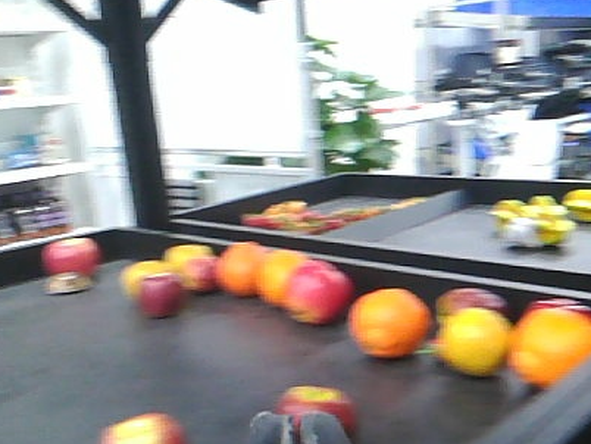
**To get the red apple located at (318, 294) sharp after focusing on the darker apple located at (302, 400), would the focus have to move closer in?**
No

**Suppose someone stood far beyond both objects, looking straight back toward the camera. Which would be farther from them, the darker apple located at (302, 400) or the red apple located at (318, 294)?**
The darker apple

